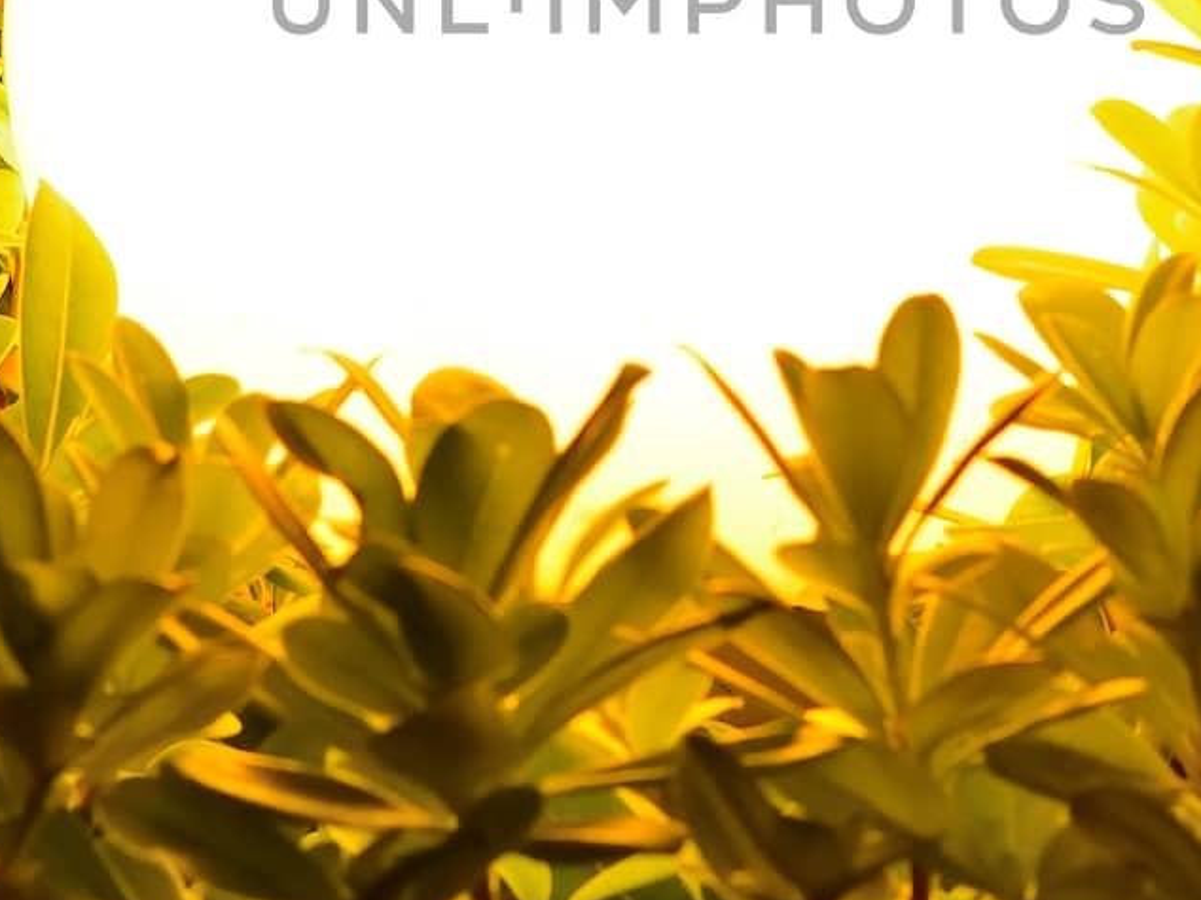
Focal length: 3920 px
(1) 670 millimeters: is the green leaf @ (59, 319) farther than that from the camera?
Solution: Yes
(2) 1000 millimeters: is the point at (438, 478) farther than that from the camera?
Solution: No
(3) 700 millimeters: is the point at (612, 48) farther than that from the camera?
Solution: Yes
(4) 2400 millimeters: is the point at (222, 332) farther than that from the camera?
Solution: No
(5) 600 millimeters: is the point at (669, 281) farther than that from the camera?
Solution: Yes
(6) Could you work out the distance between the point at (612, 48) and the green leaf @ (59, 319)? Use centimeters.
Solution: roughly 14.8 centimeters
